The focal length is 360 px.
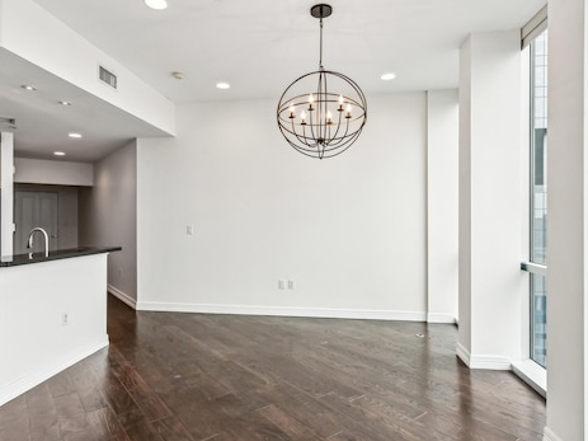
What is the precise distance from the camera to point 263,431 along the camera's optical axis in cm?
218

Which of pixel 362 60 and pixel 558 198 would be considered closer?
pixel 558 198

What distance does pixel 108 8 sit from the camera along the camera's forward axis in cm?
268

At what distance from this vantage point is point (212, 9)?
273 cm

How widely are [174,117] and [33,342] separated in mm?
3345

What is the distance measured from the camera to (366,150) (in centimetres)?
476

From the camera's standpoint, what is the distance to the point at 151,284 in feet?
16.7

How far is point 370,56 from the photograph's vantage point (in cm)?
361

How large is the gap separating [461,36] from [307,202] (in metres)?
2.52

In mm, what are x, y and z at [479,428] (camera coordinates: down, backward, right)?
(1291, -2265, 1145)

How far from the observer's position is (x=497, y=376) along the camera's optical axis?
10.0ft

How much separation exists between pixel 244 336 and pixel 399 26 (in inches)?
135

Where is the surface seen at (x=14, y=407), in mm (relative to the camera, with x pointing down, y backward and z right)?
(1287, -2393, -1931)

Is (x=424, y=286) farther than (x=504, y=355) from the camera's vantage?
Yes

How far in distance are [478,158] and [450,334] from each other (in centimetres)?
206

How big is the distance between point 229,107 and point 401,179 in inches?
101

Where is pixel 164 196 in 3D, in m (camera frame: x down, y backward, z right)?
(-0.35, -5.10, -1.89)

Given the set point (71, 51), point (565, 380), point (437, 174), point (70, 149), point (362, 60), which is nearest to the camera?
point (565, 380)

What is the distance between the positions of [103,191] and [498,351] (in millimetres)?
6642

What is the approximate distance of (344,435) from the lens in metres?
2.15

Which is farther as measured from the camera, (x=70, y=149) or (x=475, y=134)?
(x=70, y=149)

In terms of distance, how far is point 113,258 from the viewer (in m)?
6.14

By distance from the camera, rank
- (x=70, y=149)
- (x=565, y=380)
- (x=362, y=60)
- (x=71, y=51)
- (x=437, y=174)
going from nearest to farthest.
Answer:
(x=565, y=380), (x=71, y=51), (x=362, y=60), (x=437, y=174), (x=70, y=149)
